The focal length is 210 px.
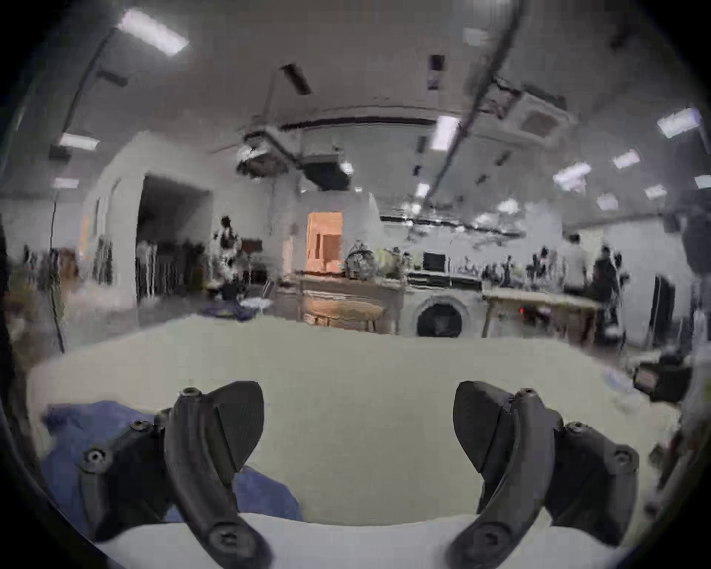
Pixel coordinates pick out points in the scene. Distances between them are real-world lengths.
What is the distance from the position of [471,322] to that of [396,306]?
57.9 cm

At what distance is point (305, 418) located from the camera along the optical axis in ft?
1.232

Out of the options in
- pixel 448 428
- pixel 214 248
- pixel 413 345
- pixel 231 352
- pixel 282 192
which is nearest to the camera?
pixel 448 428

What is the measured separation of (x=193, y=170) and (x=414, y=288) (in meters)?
4.950

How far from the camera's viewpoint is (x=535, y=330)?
296.9 cm

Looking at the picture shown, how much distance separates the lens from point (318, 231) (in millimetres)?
6968

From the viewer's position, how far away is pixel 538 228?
4678 millimetres

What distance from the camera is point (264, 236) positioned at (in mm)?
5914

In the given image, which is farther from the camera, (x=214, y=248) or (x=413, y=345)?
(x=214, y=248)

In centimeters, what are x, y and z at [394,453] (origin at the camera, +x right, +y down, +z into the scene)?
(7.0, 30.5, 29.7)

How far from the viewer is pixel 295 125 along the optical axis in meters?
3.478

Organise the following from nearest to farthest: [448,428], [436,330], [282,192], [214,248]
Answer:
[448,428], [436,330], [214,248], [282,192]

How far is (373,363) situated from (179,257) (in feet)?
16.467

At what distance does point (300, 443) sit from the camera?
0.301m

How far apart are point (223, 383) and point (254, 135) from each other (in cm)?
514.3

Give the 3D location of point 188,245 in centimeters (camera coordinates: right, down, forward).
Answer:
(-368.3, -86.4, 365.4)

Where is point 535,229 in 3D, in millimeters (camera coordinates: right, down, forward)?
(5549, -1703, 4817)

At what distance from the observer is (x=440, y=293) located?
54.94 inches

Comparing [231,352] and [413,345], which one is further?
[413,345]

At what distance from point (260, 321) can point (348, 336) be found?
0.423 meters

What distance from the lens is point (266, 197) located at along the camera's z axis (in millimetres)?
5848

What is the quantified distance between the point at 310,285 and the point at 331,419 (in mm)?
1338

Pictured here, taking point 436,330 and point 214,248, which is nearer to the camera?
point 436,330
